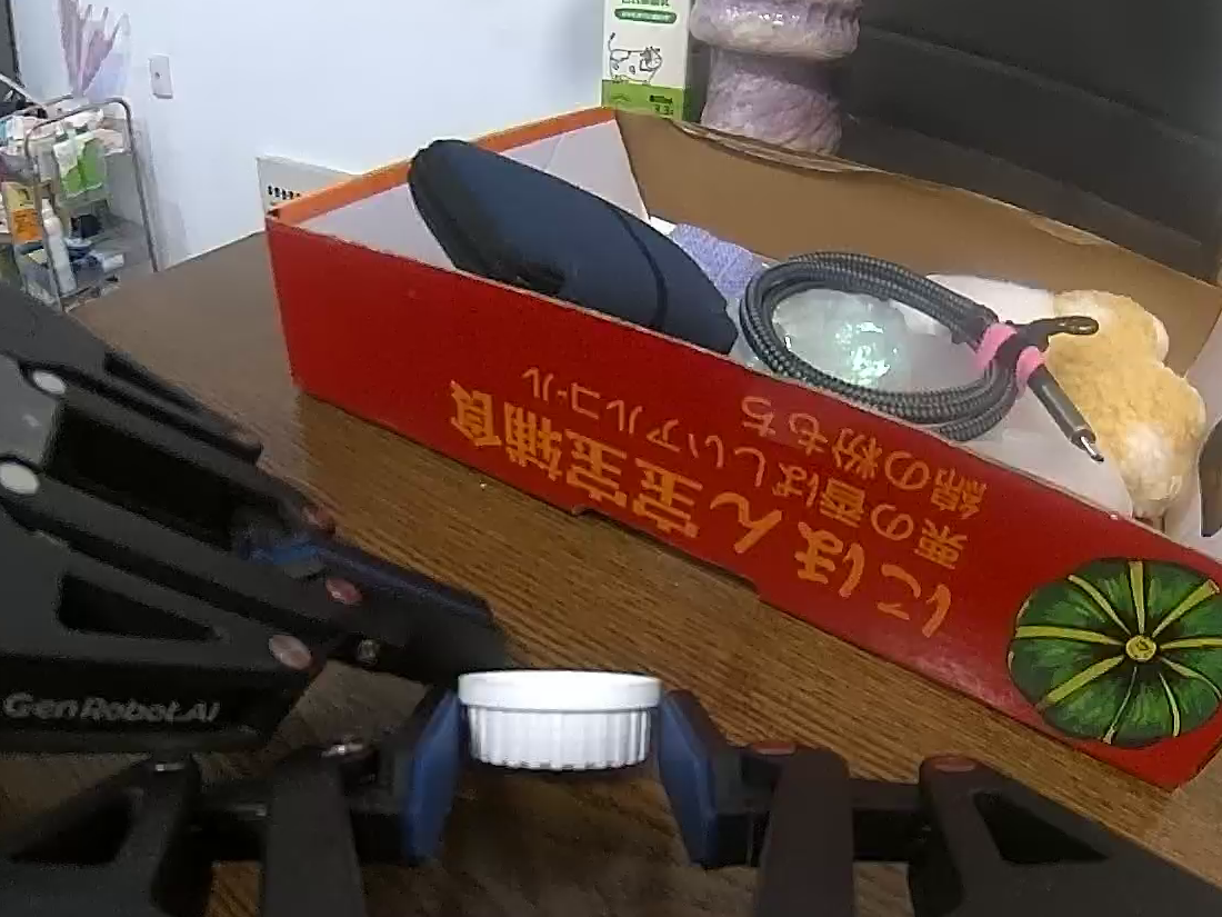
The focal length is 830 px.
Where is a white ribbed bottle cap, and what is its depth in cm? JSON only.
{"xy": [559, 718], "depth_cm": 14.0}
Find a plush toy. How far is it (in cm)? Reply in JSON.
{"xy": [1125, 379], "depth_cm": 23.2}
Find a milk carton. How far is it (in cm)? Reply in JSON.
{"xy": [648, 12], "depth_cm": 55.9}
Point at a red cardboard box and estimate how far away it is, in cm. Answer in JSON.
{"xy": [725, 468], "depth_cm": 19.8}
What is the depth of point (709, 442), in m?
0.197
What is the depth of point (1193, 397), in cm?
22.3
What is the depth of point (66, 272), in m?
1.483
